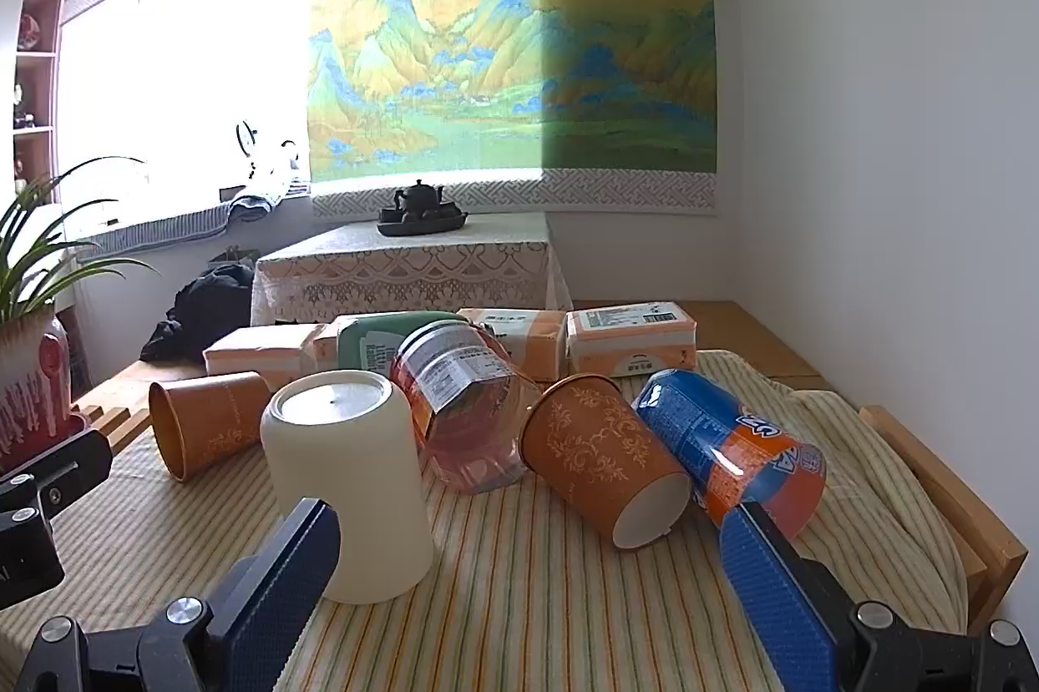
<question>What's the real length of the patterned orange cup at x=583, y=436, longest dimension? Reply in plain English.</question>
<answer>In real life, the patterned orange cup at x=583, y=436 is about 4.0 inches long.</answer>
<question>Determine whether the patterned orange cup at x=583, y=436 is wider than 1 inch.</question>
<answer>yes</answer>
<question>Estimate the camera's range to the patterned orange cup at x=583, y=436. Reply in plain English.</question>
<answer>The distance between the lens and the patterned orange cup at x=583, y=436 is 10.5 inches.</answer>
